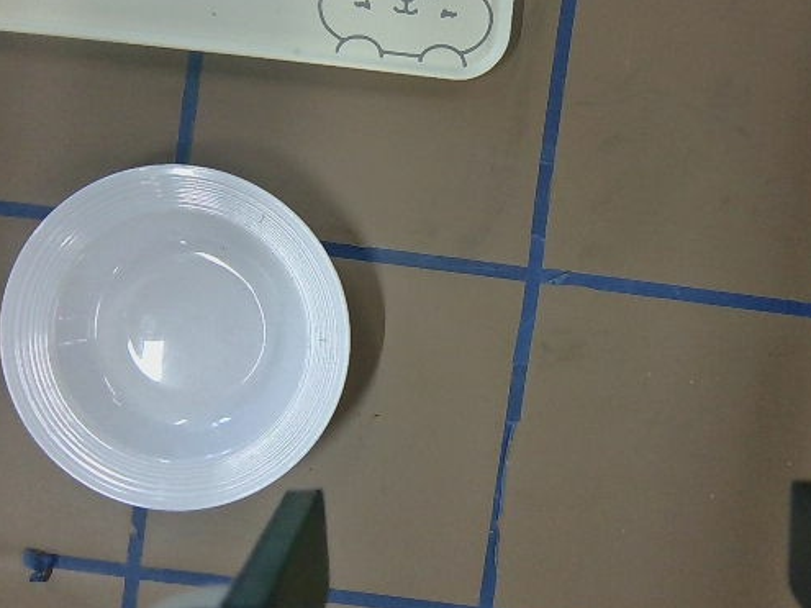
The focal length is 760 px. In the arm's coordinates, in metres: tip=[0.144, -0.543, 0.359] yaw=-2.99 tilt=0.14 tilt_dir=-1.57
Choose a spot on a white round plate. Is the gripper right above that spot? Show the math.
White round plate: pixel (174, 341)
Going straight down, the gripper lands at: (505, 327)
Gap right in the picture ≈ -0.222 m
Gap up in the picture ≈ -0.004 m
Picture right, in the arm's axes = (cos(yaw), sin(yaw)) = (cos(-2.99), sin(-2.99)) = (-0.989, -0.151)
Picture up, in the arm's axes = (-sin(yaw), cos(yaw)) = (0.151, -0.989)
Move = gap right · picture right + gap up · picture up = -0.222 · (-0.989, -0.151) + (-0.004) · (0.151, -0.989) = (0.219, 0.037) m
Target = tip + move = (0.144, -0.543) + (0.219, 0.037) = (0.363, -0.506) m
Length of the move = √(0.219² + 0.037²) = 0.222 m
Lined up (within 0.02 m)? 0.222 ≥ 0.02, so no
